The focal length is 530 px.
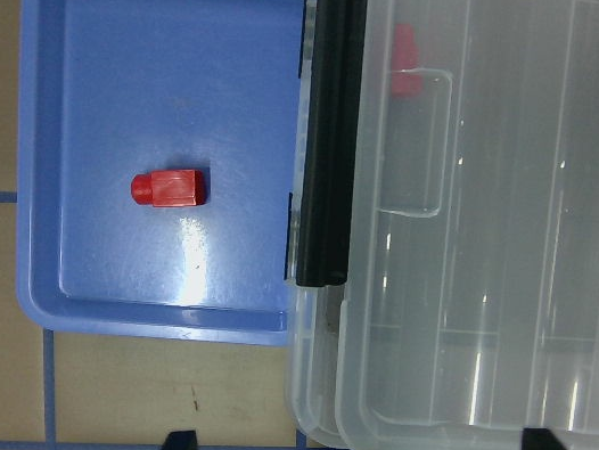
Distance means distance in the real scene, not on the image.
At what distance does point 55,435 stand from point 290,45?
425 mm

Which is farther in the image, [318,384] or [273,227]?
[273,227]

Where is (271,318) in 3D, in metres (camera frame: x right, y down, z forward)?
(-0.026, 0.086, 0.486)

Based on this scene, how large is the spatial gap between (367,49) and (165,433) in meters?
0.40

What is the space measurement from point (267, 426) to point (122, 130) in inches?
12.00

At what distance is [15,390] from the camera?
19.73 inches

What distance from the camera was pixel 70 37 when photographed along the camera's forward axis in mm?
472

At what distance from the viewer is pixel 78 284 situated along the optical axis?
49.2 centimetres

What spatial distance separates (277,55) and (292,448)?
365mm

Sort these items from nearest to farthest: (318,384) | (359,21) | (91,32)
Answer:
(359,21)
(318,384)
(91,32)

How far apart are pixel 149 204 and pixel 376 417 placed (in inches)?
10.43

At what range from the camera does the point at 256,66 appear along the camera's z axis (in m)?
0.47

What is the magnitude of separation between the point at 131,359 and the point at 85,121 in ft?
0.72

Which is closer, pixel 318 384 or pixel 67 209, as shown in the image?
pixel 318 384

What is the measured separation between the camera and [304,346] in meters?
0.32

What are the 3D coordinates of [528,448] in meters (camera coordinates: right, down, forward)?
(0.061, 0.059, 0.134)

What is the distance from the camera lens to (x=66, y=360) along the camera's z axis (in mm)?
497

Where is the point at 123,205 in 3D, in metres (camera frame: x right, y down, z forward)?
(-0.159, -0.017, 0.485)

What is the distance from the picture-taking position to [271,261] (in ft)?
1.60

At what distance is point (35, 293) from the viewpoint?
47.0 cm

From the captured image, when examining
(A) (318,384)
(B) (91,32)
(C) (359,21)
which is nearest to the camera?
(C) (359,21)

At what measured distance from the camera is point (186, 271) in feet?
1.60

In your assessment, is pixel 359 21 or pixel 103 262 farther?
pixel 103 262
